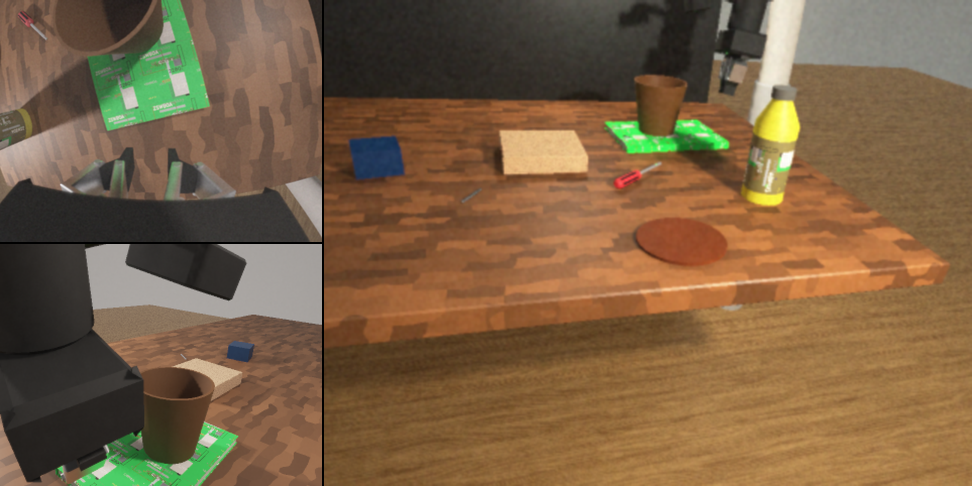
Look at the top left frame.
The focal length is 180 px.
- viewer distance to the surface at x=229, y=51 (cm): 17.5
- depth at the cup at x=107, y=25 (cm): 17.1
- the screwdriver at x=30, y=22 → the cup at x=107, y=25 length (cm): 16.8
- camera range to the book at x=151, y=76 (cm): 18.7
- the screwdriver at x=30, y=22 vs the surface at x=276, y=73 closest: surface at x=276, y=73
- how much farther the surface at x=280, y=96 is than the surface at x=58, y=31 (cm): 6.3
